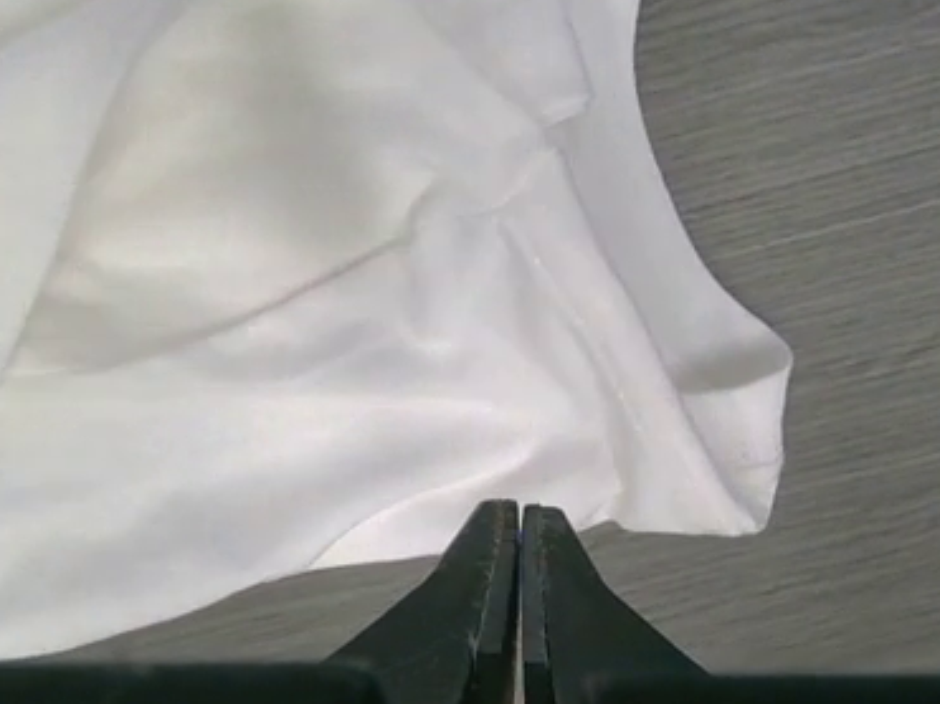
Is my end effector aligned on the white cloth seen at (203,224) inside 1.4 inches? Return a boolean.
False
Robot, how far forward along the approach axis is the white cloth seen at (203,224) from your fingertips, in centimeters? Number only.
8.8
